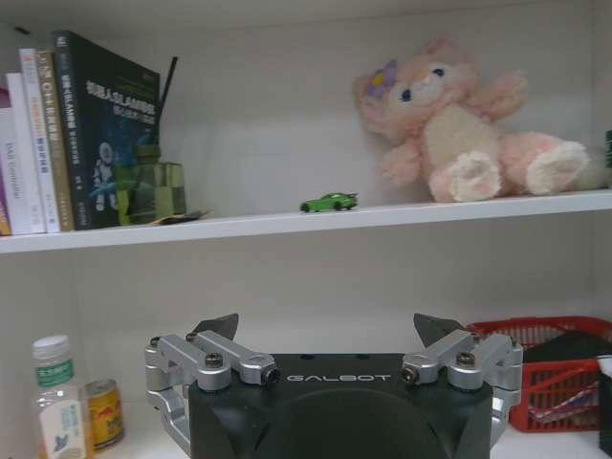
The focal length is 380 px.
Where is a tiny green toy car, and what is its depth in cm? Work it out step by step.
Position in the image: (335, 201)
Opposite edges: (301, 203), (356, 201)
Span in pixels = sqrt((356 - 301)^2 + (203 - 201)^2) = 55 px
Physical span: about 7.7 cm
Depth = focal length * physical span / span in pixels = 380 * 7.7 / 55 = 53.2 cm
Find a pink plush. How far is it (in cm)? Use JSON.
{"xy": [427, 104], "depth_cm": 56.1}
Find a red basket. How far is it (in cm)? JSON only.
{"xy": [559, 402], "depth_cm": 53.1}
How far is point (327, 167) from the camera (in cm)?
67.2
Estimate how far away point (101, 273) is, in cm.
69.9
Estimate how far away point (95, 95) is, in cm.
52.0
